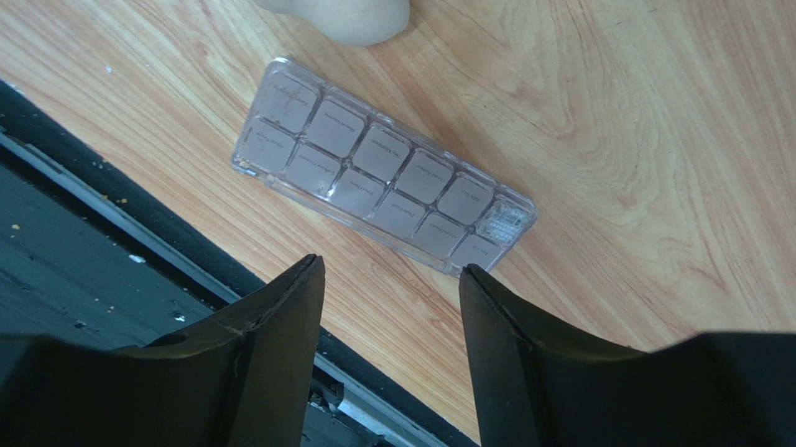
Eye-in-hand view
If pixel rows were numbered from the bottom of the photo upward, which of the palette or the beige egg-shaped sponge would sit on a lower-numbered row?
The palette

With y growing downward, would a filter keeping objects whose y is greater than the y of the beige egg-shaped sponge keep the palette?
Yes

